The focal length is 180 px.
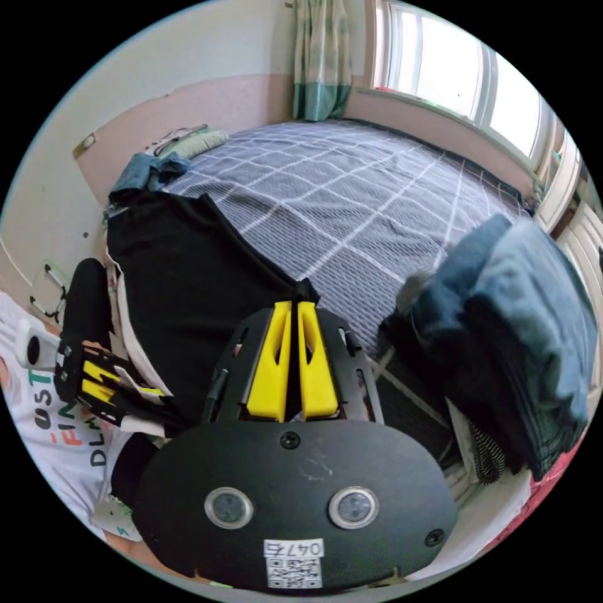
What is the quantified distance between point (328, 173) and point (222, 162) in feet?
1.721

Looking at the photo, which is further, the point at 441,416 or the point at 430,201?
the point at 430,201

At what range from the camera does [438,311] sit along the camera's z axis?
0.354 ft

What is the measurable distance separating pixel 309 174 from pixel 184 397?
0.696 metres

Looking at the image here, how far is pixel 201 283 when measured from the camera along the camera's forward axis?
312 millimetres

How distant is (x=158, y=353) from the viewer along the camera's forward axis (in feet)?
0.819

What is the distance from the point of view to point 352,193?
456mm

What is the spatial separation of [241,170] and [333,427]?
78.9 cm

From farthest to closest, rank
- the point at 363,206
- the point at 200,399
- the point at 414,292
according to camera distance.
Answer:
the point at 363,206
the point at 200,399
the point at 414,292

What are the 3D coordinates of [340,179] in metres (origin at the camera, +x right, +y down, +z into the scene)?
(0.126, -0.427, 0.496)

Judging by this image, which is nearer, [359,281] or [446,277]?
[446,277]

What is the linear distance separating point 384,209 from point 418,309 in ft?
1.381

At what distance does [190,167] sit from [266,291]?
0.966 meters

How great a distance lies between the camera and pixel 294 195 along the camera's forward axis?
44.7 centimetres

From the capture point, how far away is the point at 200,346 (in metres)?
0.262

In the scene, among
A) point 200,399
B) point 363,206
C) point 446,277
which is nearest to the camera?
point 446,277

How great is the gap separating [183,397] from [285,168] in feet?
2.426

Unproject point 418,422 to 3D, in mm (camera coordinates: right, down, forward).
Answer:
(179, 180, 205)

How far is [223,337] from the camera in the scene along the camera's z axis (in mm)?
269

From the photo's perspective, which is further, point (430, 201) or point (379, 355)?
point (430, 201)

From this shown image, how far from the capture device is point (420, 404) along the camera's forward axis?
21.7 centimetres

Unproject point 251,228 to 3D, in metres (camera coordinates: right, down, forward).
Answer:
(-0.124, -0.188, 0.386)

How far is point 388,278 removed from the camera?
31.9 centimetres
